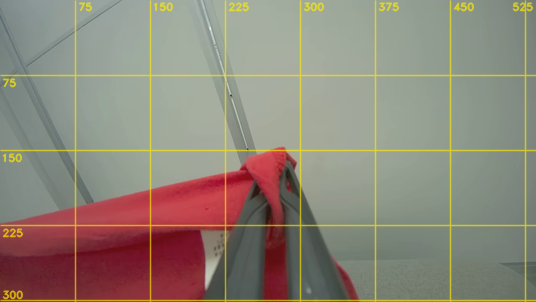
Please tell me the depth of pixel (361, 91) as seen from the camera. 0.602 meters
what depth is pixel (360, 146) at 0.652 meters
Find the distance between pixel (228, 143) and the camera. 0.769 meters
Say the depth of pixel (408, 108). 0.584 meters
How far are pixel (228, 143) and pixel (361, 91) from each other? 0.475 meters
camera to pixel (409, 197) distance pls 0.661 meters
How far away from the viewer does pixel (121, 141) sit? 0.864 meters
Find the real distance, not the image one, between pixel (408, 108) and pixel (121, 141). 1.063 meters
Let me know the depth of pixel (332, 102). 0.633 meters
